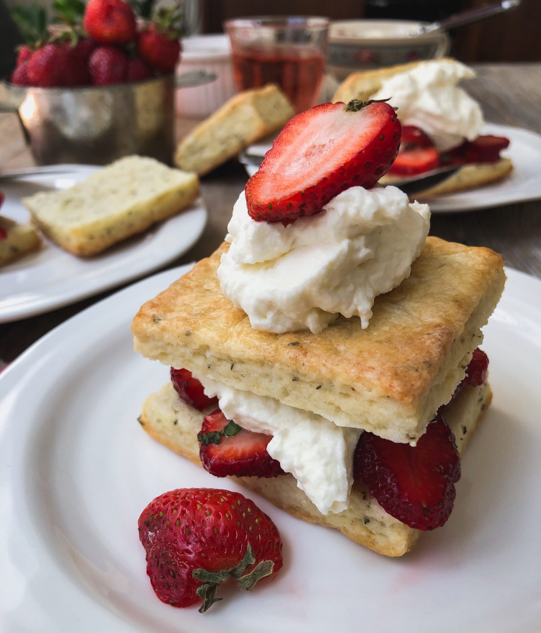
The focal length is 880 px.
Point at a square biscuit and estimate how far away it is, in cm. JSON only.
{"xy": [344, 351], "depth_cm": 21.3}
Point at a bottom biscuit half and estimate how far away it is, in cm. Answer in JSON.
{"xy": [286, 490], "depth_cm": 23.9}
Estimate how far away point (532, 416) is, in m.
0.255
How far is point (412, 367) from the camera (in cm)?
20.4
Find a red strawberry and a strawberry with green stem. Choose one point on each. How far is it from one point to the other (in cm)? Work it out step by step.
Red strawberry: at (323, 159), depth ~ 21.8 cm
Strawberry with green stem: at (206, 545), depth ~ 20.8 cm
Offset across the image ~ 9.7 cm
Depth offset = 21.8 - 20.8 = 1.0 cm
Distance = sqrt(offset across the image**2 + depth offset**2) = sqrt(9.7**2 + 1.0**2) = 9.8 cm
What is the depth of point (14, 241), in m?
0.357
